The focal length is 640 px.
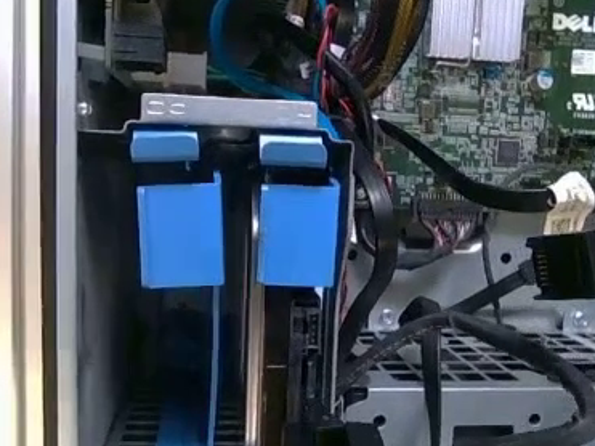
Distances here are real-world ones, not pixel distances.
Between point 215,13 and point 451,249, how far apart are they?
0.16 meters

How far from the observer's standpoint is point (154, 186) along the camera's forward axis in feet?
0.52

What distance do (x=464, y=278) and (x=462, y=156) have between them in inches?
2.47

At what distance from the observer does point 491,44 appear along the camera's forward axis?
29.7 centimetres

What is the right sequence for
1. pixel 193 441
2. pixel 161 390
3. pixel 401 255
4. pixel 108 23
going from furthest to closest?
pixel 401 255 → pixel 161 390 → pixel 193 441 → pixel 108 23

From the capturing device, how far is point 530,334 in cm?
32.5

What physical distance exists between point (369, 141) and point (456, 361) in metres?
0.10

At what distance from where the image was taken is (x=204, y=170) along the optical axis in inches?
6.50

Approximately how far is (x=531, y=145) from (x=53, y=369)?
0.823 feet

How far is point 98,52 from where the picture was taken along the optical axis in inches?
6.41

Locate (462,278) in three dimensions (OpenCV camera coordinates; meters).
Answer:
(0.084, 0.029, 0.326)

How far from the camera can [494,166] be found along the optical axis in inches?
12.31

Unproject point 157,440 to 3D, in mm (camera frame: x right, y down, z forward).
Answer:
(-51, 79, 224)

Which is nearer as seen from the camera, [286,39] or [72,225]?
[72,225]

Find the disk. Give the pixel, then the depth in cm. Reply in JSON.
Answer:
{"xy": [303, 345], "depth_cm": 17.2}

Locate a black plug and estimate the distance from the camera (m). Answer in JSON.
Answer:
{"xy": [566, 265], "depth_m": 0.132}

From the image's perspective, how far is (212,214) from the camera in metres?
0.16

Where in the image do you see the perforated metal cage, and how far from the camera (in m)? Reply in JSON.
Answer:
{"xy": [486, 374], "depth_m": 0.252}

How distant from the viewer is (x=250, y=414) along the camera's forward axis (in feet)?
0.57

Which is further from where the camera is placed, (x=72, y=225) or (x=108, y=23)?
(x=108, y=23)
